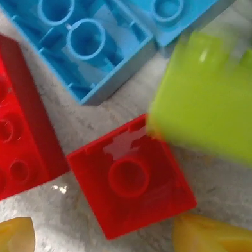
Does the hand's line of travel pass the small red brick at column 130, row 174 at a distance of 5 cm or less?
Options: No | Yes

Yes

